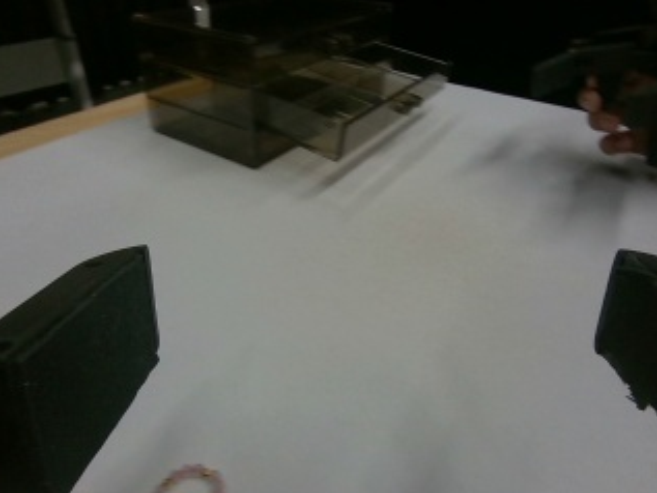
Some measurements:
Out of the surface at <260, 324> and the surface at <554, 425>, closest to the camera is the surface at <554, 425>.
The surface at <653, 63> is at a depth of 33.9cm.
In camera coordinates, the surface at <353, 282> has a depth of 27.4cm.
